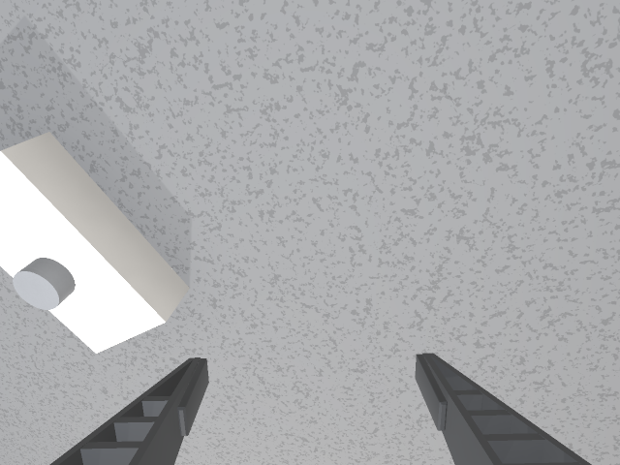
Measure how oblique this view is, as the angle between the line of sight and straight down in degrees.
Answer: 32°
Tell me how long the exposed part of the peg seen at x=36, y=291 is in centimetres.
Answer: 1.1 centimeters
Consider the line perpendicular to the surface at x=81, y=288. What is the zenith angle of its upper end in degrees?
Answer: 0°
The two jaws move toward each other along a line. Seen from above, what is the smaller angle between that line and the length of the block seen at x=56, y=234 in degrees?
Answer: 58°
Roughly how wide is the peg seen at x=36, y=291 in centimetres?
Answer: 2.3 centimeters
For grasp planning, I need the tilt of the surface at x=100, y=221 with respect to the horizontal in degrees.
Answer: 90°
